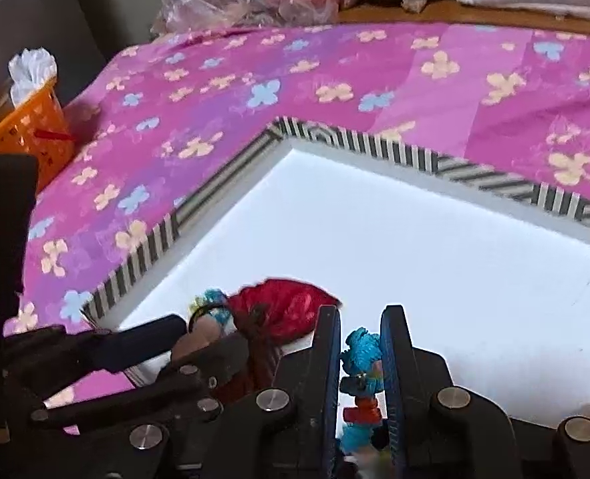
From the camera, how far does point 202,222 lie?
317mm

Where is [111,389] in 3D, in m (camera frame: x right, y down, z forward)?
(-0.131, 0.105, 0.256)

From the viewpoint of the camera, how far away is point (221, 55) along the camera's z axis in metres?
0.621

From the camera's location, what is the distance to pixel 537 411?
166mm

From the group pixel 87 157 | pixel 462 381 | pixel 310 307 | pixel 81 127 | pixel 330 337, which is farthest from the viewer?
pixel 81 127

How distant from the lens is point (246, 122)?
1.421ft

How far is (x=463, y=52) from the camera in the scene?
1.324ft

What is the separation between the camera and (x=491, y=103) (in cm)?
30.9

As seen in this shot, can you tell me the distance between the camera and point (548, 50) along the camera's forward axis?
0.363 meters

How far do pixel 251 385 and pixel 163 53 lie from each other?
0.678m

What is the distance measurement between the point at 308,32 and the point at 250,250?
0.436 metres

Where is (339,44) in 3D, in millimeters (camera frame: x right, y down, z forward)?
(55, -267, 518)

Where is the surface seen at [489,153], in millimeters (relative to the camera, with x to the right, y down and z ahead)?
(149, -66, 288)

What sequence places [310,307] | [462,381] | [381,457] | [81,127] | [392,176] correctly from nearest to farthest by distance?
[381,457]
[462,381]
[310,307]
[392,176]
[81,127]

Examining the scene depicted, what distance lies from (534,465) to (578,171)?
0.277 m

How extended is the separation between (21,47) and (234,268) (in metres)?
1.176

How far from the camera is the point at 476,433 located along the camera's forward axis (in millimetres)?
64

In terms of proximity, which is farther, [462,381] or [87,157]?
[87,157]

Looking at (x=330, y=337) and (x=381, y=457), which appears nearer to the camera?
(x=330, y=337)

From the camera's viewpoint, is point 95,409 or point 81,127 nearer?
point 95,409

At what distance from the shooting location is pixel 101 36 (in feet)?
4.799

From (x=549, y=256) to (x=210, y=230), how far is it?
0.246m

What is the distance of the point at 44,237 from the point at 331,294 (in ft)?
1.160
